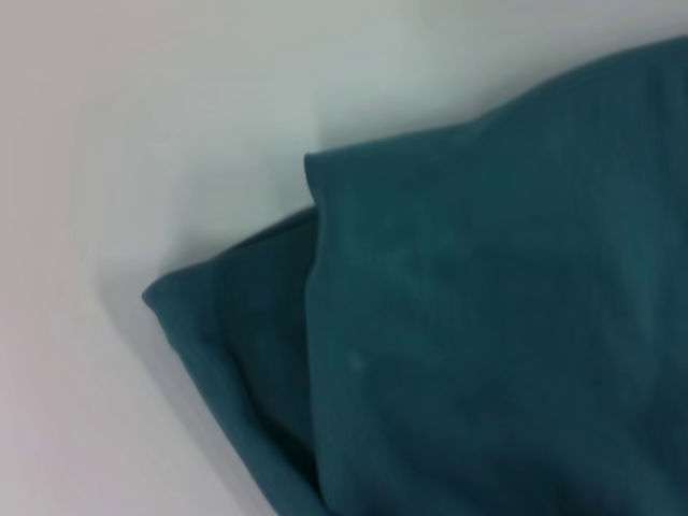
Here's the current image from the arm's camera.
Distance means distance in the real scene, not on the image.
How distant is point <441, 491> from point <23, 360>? approximately 5.1 in
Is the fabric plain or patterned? plain, no visible pattern
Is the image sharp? No, it looks soft and somewhat blurry.
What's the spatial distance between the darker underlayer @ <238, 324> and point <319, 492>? approximately 2.2 in
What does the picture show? A dark teal piece of folded fabric lies on a pale, whitish surface.
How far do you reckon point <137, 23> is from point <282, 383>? approximately 5.1 in
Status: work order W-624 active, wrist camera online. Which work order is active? W-624
